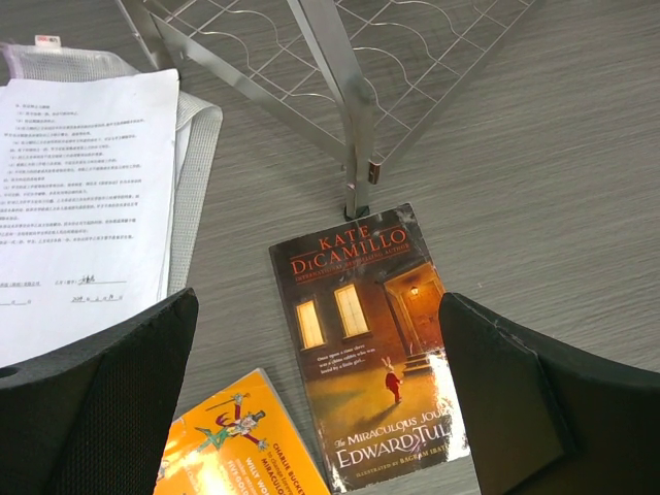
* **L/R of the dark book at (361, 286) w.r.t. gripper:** right
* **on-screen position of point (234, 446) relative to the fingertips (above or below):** below
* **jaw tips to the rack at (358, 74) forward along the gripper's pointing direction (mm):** 133
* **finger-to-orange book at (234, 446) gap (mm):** 200
